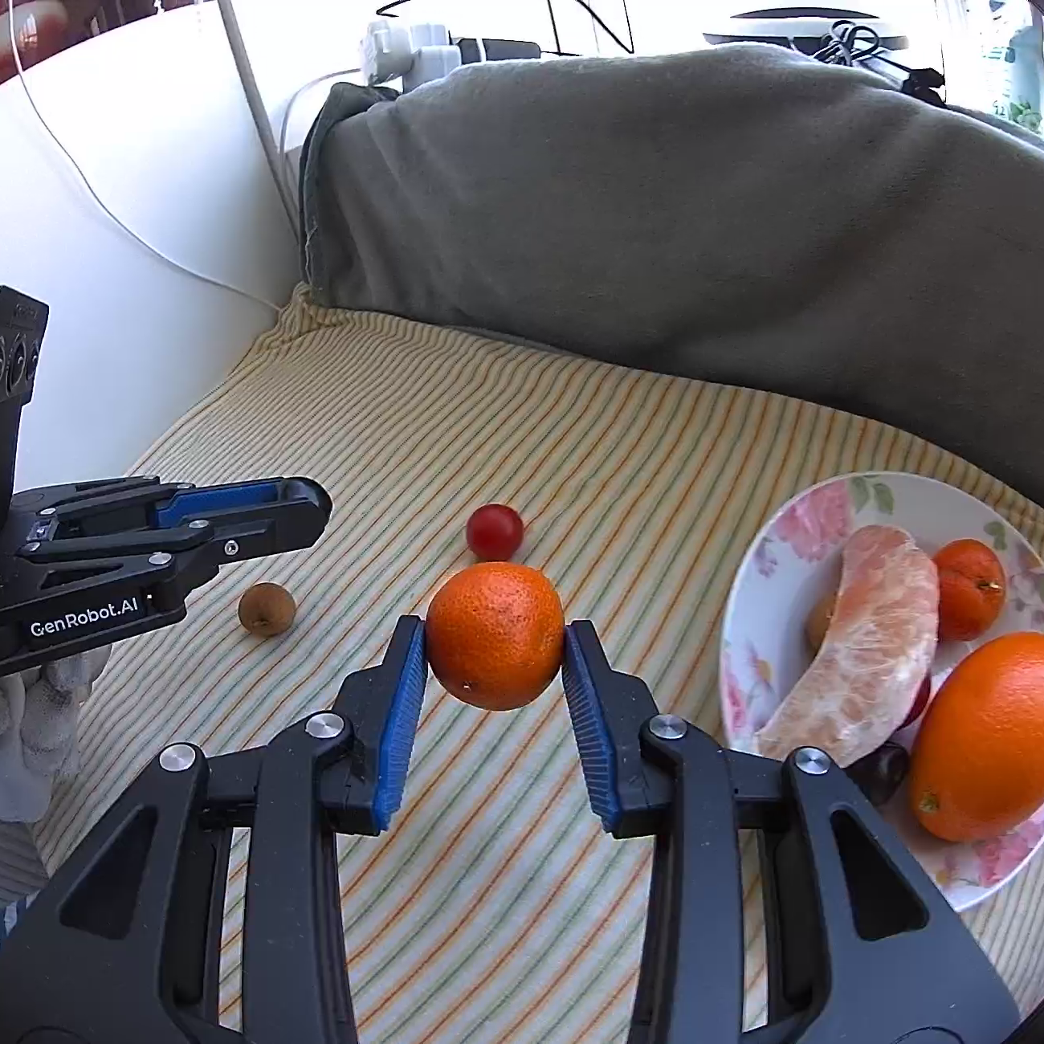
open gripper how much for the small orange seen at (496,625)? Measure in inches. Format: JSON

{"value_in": 1.3}

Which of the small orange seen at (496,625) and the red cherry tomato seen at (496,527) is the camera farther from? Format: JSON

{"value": "red cherry tomato"}

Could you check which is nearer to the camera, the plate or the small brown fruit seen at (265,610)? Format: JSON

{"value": "plate"}

